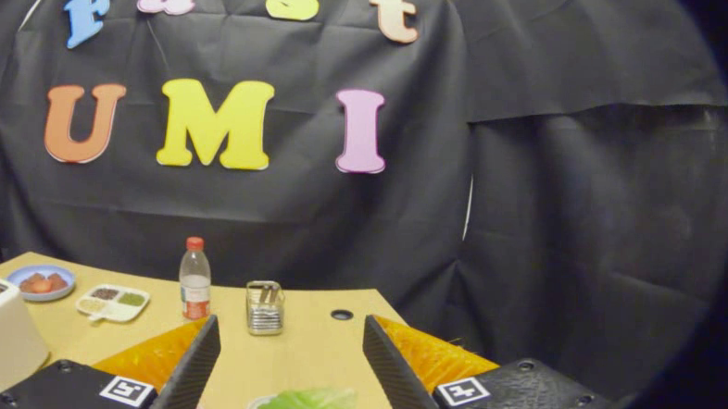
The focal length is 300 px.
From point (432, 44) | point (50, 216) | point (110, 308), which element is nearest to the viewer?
point (110, 308)

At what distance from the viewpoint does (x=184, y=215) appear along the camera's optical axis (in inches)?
31.43

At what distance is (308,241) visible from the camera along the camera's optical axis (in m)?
0.96

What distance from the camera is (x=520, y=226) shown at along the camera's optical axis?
2.815 feet

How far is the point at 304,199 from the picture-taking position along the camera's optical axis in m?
0.93

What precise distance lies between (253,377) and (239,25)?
3.714 feet

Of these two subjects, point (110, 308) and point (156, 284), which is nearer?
point (110, 308)

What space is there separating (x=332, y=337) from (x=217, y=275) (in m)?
0.48

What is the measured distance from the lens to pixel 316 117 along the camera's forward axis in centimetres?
91.1

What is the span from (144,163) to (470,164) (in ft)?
3.71

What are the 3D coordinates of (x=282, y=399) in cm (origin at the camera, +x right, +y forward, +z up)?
(-10.1, 35.0, -34.9)

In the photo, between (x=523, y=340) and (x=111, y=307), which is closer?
(x=111, y=307)

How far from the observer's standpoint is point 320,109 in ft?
3.00

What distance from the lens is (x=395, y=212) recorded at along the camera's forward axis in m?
1.04

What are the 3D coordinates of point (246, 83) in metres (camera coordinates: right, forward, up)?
(-0.356, 0.817, 0.441)

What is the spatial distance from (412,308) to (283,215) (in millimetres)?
649

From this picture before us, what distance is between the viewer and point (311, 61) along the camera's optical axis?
88.2cm
